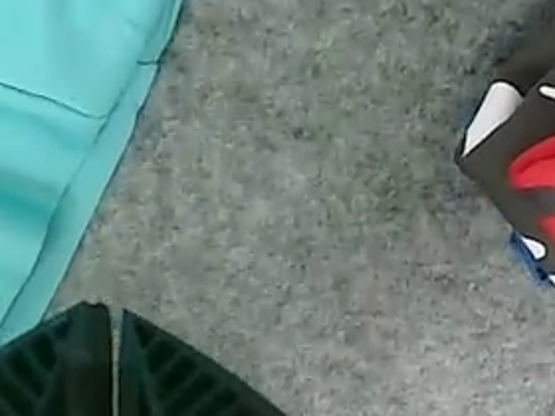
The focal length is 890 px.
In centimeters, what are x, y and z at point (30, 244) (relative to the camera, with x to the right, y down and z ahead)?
(-6.6, 1.0, 23.5)

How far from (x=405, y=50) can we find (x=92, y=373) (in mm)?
142

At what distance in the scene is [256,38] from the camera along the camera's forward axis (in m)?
0.23

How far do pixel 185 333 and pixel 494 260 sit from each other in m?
0.09

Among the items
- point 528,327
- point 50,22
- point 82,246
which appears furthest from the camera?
point 528,327

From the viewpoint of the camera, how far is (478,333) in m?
0.27

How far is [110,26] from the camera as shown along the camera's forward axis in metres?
0.22

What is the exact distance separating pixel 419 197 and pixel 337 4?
0.189ft

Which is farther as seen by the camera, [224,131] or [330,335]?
[330,335]

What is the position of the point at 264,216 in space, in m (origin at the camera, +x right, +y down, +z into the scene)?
(-0.004, 0.002, 0.242)

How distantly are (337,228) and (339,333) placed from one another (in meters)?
0.03

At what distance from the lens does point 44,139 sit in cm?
22.6

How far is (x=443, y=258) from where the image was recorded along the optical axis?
0.26 metres

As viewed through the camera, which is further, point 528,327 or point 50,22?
point 528,327

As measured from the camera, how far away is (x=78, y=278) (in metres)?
0.24

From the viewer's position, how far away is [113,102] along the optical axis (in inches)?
8.88

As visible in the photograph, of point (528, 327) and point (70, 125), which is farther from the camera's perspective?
point (528, 327)

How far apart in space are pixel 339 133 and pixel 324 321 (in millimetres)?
54

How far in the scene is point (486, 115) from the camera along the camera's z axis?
0.21 metres

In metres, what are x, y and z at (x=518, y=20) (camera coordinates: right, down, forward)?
(0.061, -0.048, 0.236)

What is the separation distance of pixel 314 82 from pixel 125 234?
6.4 centimetres

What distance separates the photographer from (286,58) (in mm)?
228

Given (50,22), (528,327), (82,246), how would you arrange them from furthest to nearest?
(528,327) > (82,246) > (50,22)
